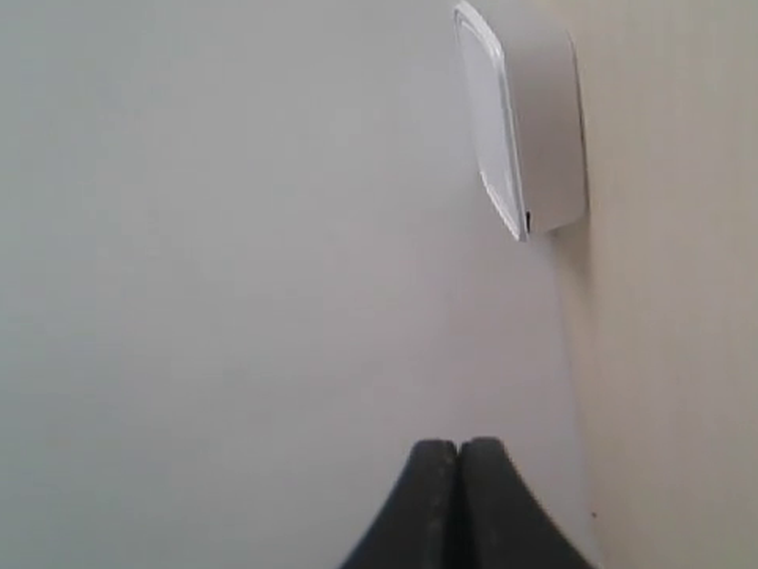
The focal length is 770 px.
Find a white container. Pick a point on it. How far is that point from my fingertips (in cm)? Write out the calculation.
Where the fingertips would meet: at (457, 498), depth ≈ 12.0 cm
White container: at (523, 122), depth ≈ 59.9 cm
Ahead = object depth − fingertip depth = 59.9 − 12.0 = 47.9 cm
Right of the fingertips ≈ 5.8 cm
Down from the fingertips ≈ -15.5 cm
Total distance = √(ahead² + right² + down²) = √(47.9² + 5.8² + (-15.5)²) = 50.7 cm
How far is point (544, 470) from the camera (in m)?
1.028
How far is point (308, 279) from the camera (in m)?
0.767
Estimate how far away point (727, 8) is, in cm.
36.2
